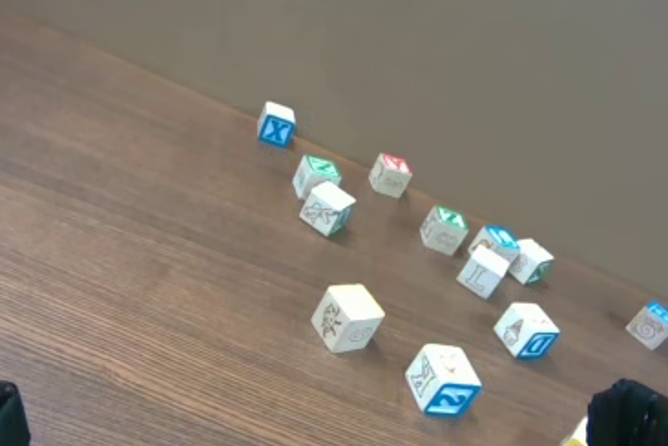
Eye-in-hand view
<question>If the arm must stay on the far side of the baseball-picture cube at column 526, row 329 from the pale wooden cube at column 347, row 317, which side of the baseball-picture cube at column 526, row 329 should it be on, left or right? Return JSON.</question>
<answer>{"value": "right"}</answer>
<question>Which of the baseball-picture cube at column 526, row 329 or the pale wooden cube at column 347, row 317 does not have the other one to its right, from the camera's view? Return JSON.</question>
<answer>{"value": "the baseball-picture cube"}</answer>
